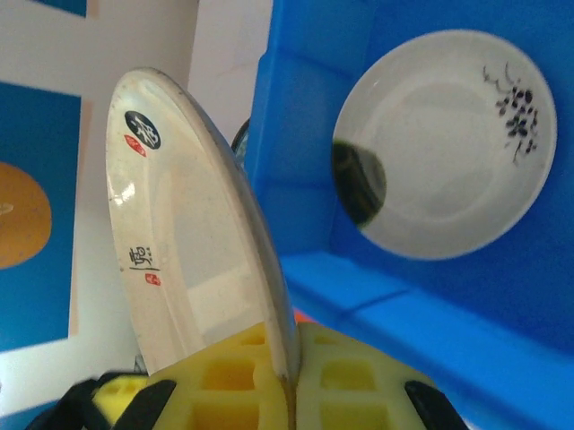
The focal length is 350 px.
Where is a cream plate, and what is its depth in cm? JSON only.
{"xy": [445, 138], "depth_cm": 23.7}
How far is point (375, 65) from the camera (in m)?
0.262
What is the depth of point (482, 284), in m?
0.232
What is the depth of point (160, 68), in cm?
57.4
